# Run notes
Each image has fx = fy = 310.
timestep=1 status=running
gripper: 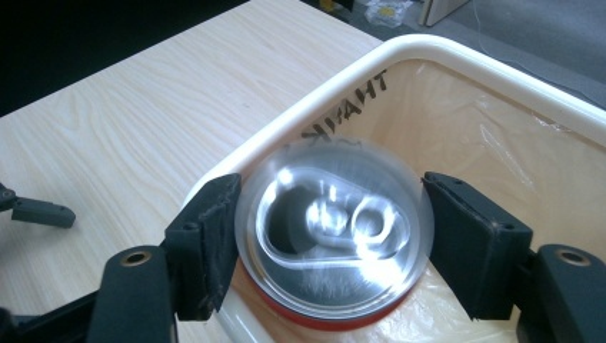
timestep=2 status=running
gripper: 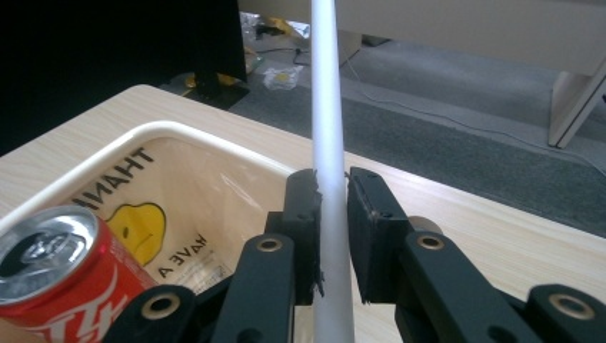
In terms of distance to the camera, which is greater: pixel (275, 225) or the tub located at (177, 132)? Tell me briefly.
It would be the tub located at (177, 132).
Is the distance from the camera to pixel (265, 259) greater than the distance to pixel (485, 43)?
No.
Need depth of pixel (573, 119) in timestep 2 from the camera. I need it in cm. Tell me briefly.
It's roughly 125.0 cm from the lens.
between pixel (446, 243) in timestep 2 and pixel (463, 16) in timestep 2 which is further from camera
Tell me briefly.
My answer is pixel (463, 16) in timestep 2.
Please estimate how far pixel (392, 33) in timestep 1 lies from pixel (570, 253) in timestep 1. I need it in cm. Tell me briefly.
162.1 cm
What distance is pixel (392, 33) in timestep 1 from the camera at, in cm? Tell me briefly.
148.7 cm.
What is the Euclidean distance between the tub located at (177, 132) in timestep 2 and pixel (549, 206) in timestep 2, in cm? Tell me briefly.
134.3 cm
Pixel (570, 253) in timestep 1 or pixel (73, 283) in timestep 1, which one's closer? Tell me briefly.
Pixel (570, 253) in timestep 1 is the nearer one.
